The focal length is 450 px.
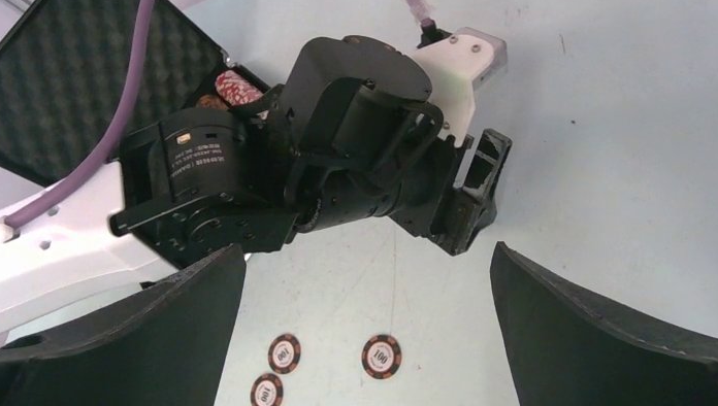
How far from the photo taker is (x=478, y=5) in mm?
519

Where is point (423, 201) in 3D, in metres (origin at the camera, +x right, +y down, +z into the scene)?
(0.047, -0.001, 0.326)

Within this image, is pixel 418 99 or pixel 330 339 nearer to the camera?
pixel 418 99

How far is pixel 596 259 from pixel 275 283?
1.076 ft

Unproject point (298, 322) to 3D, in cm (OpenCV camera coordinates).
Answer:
(-6.4, 12.7, 47.2)

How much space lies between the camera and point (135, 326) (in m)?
0.083

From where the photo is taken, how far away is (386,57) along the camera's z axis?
0.235m

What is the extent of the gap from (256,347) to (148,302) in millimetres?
418

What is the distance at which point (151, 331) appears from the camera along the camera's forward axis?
8.6 cm

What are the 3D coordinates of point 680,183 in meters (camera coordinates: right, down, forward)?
(0.261, -0.015, 0.352)

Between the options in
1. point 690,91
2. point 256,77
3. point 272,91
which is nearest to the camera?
point 272,91

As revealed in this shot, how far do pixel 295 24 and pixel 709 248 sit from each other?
58.1 cm

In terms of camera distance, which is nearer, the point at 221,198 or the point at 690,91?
the point at 221,198

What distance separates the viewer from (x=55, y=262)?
21.8cm

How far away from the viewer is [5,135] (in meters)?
0.560

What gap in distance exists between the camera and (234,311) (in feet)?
0.459

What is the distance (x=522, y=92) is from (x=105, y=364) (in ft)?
1.488

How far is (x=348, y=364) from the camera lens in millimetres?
428

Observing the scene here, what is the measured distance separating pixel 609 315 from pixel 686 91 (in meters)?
0.390

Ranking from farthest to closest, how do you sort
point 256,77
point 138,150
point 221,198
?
point 256,77
point 138,150
point 221,198

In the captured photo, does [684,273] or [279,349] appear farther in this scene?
[279,349]

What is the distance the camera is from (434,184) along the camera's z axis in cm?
31.8
